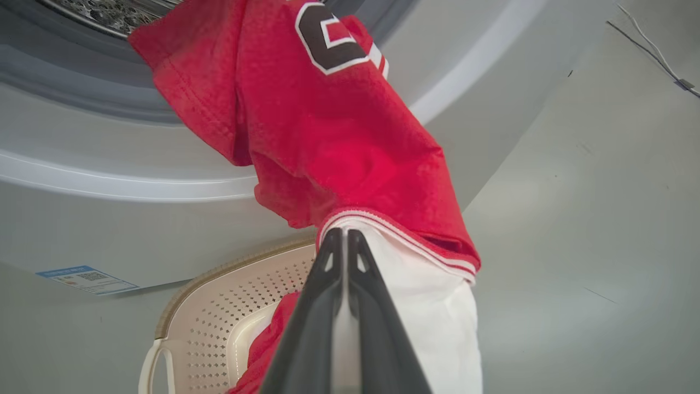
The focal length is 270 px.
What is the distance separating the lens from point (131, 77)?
0.540 ft

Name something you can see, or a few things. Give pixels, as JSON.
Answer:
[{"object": "basket", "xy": [219, 312]}]

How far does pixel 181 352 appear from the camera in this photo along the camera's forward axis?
288 mm

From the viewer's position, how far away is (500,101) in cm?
20.7

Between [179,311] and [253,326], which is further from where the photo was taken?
[253,326]

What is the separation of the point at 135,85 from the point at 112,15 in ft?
0.27

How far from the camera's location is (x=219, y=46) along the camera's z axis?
14.2 cm

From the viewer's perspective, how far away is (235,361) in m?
0.37

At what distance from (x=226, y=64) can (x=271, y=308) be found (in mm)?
340

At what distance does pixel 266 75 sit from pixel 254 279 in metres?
0.27

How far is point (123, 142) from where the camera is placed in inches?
7.62

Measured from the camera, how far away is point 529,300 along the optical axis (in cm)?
52.4

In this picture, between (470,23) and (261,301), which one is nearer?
(470,23)

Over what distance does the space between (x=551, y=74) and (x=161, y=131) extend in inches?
11.48

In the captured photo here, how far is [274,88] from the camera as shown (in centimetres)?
14.4

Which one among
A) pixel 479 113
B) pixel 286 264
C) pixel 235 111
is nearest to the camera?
pixel 235 111

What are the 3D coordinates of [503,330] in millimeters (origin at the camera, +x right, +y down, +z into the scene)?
(279, 217, 481)

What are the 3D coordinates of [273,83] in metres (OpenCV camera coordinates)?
(-0.042, -0.069, 0.143)
